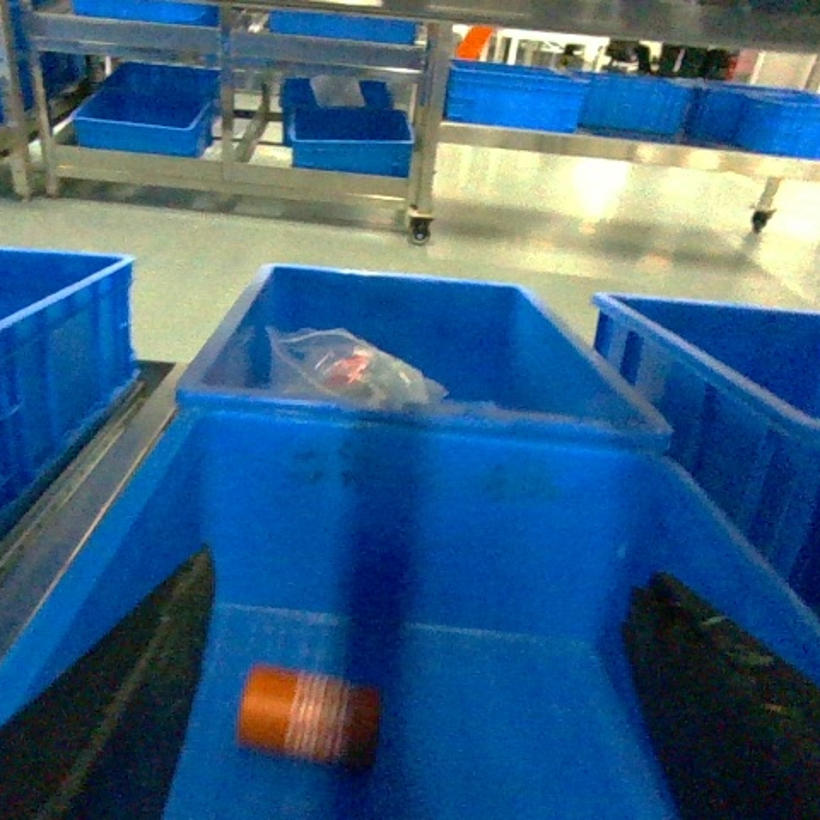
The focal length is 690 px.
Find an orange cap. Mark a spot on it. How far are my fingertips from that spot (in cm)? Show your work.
Where the fingertips would meet: at (398, 579), depth ≈ 10.1 cm
Orange cap: at (310, 714), depth ≈ 39.4 cm
Ahead = object depth - fingertip depth = 39.4 - 10.1 = 29.3 cm
Right of the fingertips ≈ -2.4 cm
Down from the fingertips ≈ 14.5 cm
Straight-line distance = √(ahead² + right² + down²) = √(29.3² + (-2.4)² + 14.5²) = 32.8 cm
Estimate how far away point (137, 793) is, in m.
0.075
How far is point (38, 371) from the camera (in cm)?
64.7
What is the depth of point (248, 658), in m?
0.466
